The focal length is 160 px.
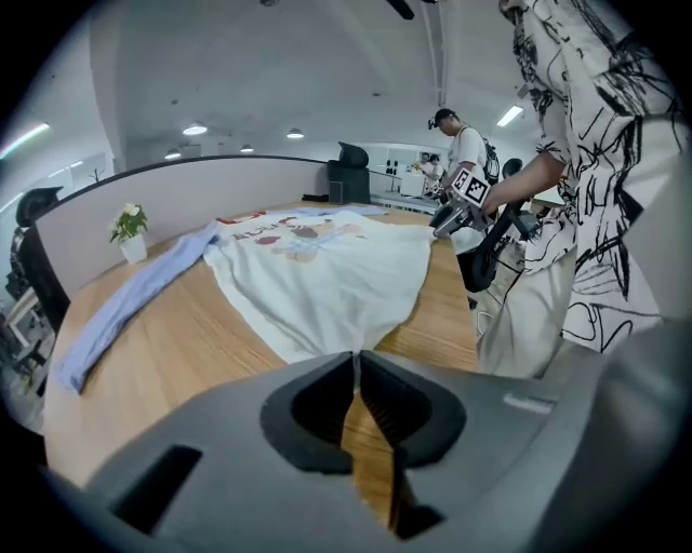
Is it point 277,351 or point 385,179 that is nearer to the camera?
point 277,351

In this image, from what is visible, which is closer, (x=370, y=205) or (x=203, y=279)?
(x=203, y=279)

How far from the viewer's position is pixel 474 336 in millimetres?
140

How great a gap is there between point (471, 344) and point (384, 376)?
0.115 meters

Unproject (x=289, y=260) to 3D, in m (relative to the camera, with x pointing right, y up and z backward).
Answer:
(-0.103, 0.019, -0.253)

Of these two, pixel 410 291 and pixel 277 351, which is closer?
pixel 277 351

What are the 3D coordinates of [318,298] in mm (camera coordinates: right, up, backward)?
(-39, -29, -178)

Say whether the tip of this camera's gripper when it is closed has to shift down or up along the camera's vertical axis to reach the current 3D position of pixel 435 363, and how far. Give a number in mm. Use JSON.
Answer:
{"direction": "down", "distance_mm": 23}

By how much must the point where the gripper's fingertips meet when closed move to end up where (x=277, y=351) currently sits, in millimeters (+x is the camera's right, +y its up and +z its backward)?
(-70, -11, -9)

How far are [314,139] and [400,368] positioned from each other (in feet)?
22.853

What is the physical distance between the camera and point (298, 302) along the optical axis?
0.170m

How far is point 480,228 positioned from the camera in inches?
14.91

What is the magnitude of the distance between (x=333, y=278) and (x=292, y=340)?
0.342 feet

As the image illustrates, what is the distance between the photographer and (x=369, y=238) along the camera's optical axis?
1.188 feet

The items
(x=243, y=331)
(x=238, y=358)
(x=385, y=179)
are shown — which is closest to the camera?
(x=238, y=358)

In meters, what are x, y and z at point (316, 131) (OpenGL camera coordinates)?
(-1.295, 4.998, -4.609)

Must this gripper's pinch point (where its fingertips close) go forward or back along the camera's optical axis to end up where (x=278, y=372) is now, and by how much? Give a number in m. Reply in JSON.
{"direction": "back", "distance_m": 0.034}

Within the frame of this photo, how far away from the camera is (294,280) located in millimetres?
206

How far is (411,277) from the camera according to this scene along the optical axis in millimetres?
229

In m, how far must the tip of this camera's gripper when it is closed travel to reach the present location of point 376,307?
0.067

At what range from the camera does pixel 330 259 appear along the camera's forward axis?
0.263m

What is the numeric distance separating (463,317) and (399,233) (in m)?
0.283

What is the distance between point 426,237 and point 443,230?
60 millimetres

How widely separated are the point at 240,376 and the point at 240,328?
1.93 inches

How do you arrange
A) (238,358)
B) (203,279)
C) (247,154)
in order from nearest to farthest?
(238,358)
(203,279)
(247,154)

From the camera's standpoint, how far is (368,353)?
0.098 meters

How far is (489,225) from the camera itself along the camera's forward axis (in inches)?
14.43
